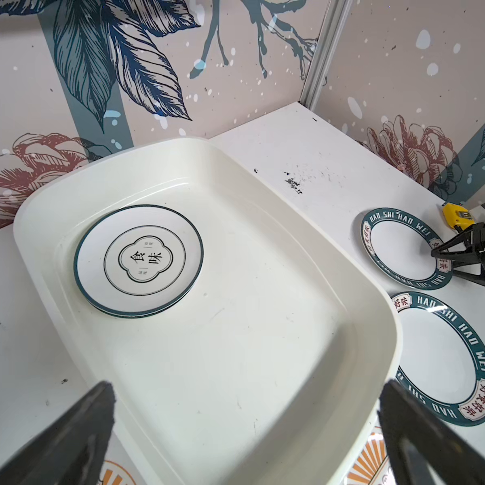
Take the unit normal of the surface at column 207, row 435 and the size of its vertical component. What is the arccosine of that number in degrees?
1
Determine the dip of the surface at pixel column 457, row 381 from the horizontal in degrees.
5
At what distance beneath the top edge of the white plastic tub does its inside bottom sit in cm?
8.5
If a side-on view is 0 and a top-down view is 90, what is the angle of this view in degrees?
53
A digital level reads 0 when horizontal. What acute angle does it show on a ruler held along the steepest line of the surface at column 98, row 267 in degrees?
12
